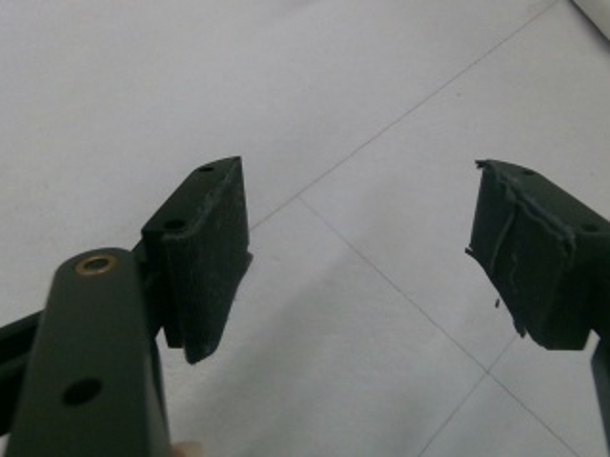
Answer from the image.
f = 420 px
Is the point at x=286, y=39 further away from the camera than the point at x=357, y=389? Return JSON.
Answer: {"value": true}
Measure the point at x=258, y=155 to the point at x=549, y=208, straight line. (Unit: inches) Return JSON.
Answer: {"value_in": 4.7}
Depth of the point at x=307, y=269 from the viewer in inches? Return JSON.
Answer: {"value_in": 5.9}
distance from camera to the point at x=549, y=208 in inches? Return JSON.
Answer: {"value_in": 3.2}
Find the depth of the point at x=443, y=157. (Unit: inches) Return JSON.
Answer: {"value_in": 6.8}
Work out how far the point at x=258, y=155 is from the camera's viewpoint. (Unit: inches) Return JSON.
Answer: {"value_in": 6.9}
